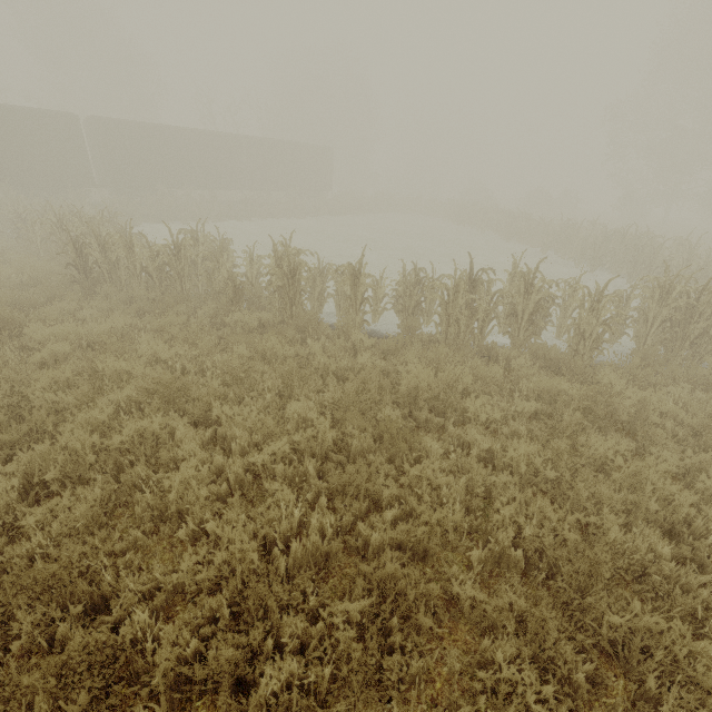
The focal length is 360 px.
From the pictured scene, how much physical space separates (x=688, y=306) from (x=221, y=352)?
29.2ft

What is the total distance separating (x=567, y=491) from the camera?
389 centimetres

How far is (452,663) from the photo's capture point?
2590 mm

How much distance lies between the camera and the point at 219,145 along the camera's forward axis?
1013 inches

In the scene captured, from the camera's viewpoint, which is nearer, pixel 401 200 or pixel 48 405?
pixel 48 405

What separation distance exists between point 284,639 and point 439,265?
1665 centimetres

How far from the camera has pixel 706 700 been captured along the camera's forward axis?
91.7 inches

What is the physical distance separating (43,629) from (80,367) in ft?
13.3

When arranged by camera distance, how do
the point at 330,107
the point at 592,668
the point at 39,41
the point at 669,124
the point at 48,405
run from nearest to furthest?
the point at 592,668 < the point at 48,405 < the point at 669,124 < the point at 39,41 < the point at 330,107

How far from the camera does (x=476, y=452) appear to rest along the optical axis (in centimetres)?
452

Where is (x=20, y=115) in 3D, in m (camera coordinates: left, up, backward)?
(17.33, 12.44, -18.39)

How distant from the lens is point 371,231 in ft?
85.6

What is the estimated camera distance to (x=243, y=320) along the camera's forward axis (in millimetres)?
7191

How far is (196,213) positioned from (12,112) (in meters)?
9.24

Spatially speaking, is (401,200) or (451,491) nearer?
(451,491)

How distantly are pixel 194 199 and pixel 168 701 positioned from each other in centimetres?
2578

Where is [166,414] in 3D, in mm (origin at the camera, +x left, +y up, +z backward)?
(2587, -797, -4855)

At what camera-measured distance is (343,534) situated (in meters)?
3.56

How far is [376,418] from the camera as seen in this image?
5.16 metres

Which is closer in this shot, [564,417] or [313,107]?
[564,417]

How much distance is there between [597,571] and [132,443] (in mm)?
4743

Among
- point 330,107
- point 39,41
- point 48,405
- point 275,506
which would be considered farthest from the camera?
point 330,107

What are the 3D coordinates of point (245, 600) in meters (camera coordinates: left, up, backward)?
(0.84, -1.85, -2.69)
